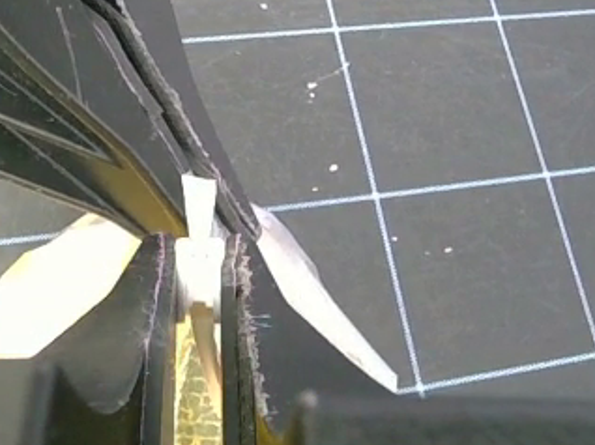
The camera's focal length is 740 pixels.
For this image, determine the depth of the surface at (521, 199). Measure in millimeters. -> 437
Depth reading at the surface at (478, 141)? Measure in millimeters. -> 439
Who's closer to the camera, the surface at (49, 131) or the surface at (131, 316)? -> surface at (131, 316)
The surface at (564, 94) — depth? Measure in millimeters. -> 463
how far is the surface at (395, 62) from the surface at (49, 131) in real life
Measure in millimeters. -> 322
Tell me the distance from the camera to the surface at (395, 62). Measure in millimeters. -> 438
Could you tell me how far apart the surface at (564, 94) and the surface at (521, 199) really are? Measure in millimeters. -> 78
